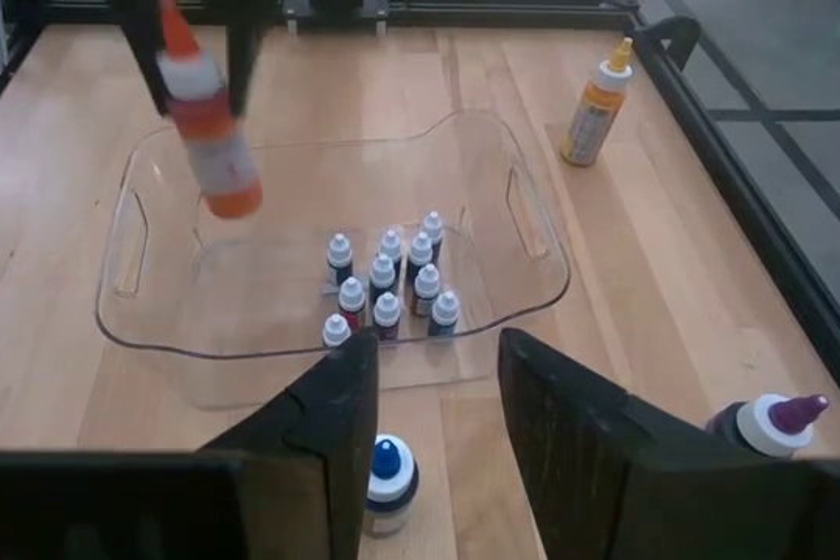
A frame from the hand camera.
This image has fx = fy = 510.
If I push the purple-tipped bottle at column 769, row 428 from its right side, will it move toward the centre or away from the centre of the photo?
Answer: toward the centre
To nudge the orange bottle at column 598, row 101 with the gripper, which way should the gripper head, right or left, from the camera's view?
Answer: right
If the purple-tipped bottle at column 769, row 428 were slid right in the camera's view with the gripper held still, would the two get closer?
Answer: no
